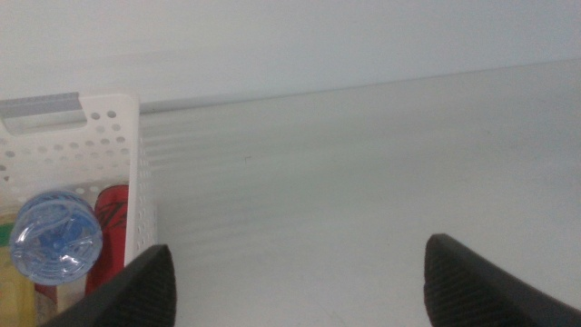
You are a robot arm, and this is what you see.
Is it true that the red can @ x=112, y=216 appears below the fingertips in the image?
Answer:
No
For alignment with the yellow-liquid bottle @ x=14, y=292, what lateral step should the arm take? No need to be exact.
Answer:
Left 221 millimeters
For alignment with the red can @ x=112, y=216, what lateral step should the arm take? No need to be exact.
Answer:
Left 170 millimeters
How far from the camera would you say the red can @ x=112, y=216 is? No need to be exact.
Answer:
386 millimeters
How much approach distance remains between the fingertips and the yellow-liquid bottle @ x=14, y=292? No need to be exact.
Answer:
165 millimeters
